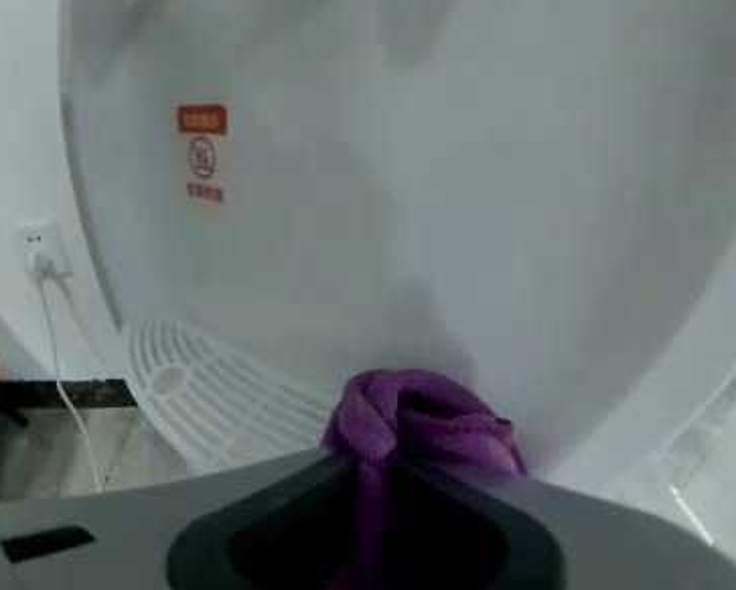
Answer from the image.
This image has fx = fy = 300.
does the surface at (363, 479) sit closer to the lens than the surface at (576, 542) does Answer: no
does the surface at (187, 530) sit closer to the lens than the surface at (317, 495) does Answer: yes
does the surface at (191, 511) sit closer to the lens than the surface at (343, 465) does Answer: yes
